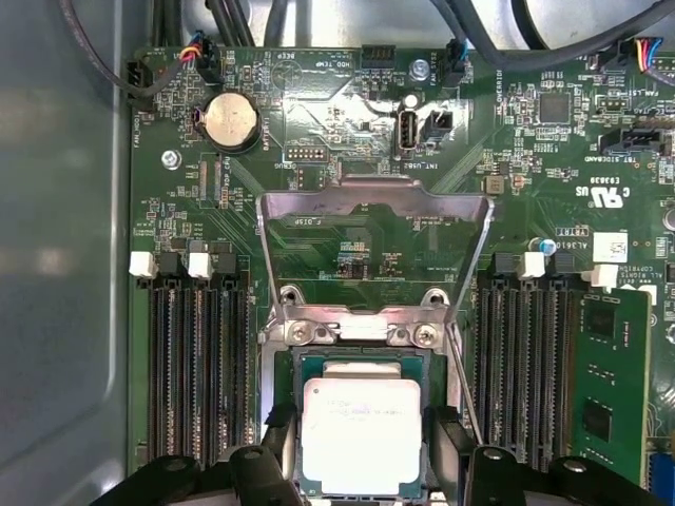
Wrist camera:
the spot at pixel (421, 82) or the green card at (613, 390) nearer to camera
the green card at (613, 390)

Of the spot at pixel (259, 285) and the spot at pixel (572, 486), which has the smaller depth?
the spot at pixel (572, 486)

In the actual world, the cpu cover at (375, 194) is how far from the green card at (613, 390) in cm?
10.3 centimeters

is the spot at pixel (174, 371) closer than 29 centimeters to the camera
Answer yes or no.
yes

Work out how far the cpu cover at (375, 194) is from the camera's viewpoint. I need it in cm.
15.7 centimeters

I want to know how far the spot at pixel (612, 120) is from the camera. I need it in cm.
15.8 centimeters

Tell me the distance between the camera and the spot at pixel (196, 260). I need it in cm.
14.3 centimeters

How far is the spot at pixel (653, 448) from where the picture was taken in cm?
15.8 centimeters

